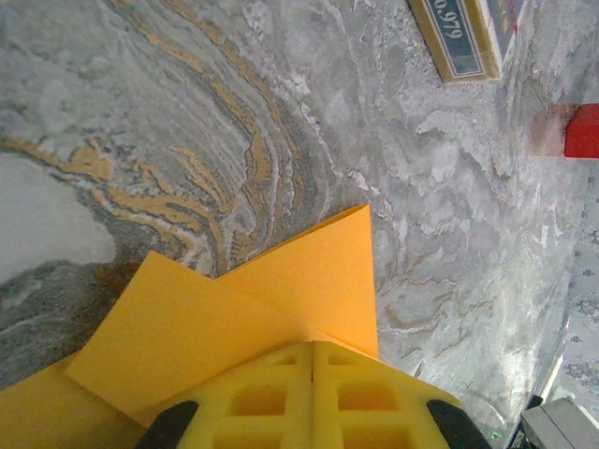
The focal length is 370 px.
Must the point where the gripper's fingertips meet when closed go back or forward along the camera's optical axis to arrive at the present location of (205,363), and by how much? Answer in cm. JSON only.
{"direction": "back", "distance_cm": 2.5}

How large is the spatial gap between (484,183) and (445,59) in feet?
0.268

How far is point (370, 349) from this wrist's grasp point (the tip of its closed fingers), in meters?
0.027

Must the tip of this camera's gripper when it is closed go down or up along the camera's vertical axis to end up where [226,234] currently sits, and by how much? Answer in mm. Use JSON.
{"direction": "up", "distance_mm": 33}

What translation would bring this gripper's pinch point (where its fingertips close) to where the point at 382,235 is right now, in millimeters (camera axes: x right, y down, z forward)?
(23, -32, 23)

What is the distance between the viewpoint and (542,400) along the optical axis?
1.472ft

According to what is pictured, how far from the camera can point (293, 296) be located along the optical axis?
0.084 m

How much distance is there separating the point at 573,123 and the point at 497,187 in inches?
7.10

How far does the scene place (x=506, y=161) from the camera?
20.0cm

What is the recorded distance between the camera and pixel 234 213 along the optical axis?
0.073 m

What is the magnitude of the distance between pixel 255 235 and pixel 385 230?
0.053 m

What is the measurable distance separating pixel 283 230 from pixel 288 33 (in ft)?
0.136

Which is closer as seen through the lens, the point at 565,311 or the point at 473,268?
the point at 473,268

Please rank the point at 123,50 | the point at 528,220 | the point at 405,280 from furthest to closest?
the point at 528,220, the point at 405,280, the point at 123,50

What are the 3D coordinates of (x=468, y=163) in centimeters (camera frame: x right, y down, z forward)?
(7.1, -2.7, 15.9)

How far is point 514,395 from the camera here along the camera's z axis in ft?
1.105

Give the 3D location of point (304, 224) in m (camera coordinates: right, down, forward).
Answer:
(0.000, 0.000, 0.088)

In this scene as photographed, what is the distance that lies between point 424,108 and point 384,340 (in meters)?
0.080

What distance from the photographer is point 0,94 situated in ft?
0.145

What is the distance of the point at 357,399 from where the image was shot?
2.83 inches

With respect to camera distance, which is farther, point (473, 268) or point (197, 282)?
point (473, 268)

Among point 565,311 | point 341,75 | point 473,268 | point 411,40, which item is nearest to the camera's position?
point 341,75

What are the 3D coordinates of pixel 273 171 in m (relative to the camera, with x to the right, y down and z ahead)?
(-0.006, -0.011, 0.078)

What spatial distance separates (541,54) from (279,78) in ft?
0.701

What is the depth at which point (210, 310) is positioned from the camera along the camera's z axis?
66 mm

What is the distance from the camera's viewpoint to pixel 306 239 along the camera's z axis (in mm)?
86

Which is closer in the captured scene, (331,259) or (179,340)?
(179,340)
